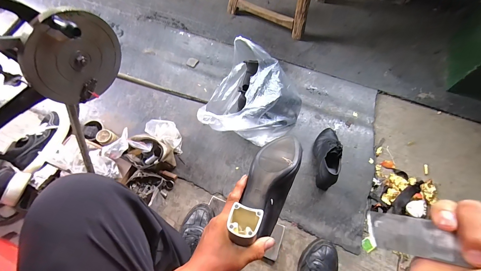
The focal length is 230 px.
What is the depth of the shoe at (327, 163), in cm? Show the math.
Edge pixels: (327, 127), (327, 189)
True size parallel to the image plane ≈ 20.6 cm
Apparent size = 189 − 127 = 62 px
Depth = focal length × true size / apparent size = 230 × 20.6 / 62 = 76.4 cm
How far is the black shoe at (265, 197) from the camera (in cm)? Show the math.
Edge pixels: (290, 135), (241, 246)
True size parallel to the image plane ≈ 20.9 cm
Apparent size = √((290 − 241)² + (246 − 135)²) = 121 px
Depth = focal length × true size / apparent size = 230 × 20.9 / 121 = 39.7 cm
